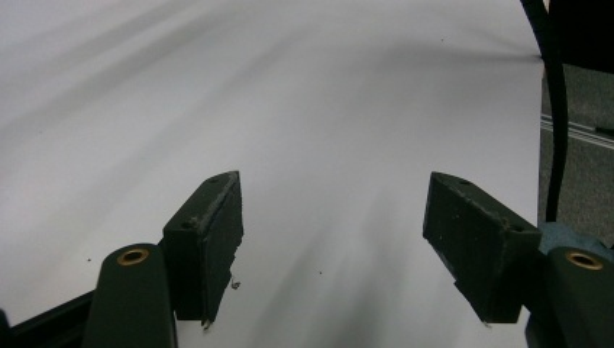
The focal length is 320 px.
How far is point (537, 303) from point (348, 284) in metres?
0.075

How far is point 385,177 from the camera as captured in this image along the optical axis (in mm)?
168

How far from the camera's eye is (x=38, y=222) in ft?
0.486

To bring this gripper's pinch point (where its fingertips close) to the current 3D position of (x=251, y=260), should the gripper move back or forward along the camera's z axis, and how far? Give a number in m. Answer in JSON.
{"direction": "forward", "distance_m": 0.025}

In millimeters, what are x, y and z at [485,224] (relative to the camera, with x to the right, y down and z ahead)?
(42, 12, 74)

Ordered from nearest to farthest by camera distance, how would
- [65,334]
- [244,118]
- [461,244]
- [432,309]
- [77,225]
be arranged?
[65,334] < [461,244] < [432,309] < [77,225] < [244,118]

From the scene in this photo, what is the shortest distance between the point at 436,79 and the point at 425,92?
2.0 centimetres

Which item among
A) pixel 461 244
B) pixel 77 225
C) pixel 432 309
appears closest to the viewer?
pixel 461 244

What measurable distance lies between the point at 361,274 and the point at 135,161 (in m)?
0.134

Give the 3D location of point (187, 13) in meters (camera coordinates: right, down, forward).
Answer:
(-0.110, -0.147, 0.286)

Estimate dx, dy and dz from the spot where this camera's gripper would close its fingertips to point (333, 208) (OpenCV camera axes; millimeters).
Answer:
(4, 9, 42)

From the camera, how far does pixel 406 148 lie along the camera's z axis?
7.16 inches

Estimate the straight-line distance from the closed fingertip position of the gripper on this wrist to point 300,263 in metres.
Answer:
0.042

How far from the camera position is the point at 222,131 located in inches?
7.47

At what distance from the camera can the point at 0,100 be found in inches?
8.10

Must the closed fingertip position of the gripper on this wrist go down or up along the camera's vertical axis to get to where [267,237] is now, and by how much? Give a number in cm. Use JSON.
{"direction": "down", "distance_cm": 2.2}

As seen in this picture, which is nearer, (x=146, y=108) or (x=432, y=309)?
(x=432, y=309)

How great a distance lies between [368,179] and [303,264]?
59mm

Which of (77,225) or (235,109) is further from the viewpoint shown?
(235,109)

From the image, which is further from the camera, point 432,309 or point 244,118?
point 244,118

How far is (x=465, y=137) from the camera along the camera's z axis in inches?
7.40

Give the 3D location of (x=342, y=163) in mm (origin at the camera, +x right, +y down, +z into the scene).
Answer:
(20, -6, 175)

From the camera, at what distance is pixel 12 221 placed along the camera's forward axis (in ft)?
0.488

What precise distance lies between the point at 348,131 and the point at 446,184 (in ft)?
0.347

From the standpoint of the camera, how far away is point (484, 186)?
0.541 ft

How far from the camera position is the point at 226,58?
240 mm

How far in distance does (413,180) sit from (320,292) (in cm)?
7.8
